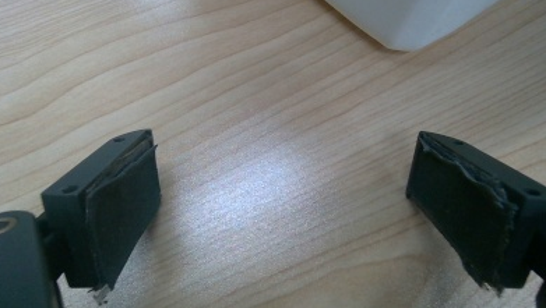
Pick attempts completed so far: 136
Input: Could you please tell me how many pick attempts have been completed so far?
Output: 136 pick attempts
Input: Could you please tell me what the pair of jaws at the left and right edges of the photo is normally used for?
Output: Gripping and holding objects
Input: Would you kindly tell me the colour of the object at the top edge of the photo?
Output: White
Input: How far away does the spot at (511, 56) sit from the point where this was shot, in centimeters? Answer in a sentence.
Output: The spot at (511, 56) lies at roughly 13.1 cm from the camera.
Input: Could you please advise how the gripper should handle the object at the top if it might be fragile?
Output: Grip it gently and move slowly
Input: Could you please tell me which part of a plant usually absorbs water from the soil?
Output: The roots
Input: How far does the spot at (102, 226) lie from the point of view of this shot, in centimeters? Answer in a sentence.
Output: The camera's distance to the spot at (102, 226) comes out to 6.5 cm.
